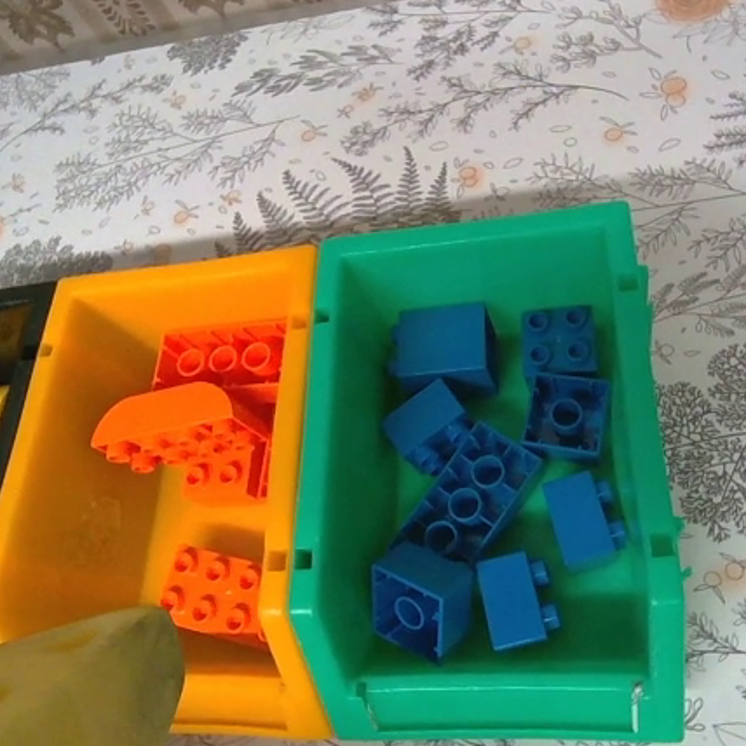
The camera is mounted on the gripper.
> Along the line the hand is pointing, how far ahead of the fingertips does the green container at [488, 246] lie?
About 184mm
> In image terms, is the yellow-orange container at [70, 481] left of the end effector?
Yes
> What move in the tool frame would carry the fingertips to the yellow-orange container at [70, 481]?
164mm left / 83mm down / 161mm forward
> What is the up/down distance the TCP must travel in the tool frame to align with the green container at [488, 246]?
7mm up
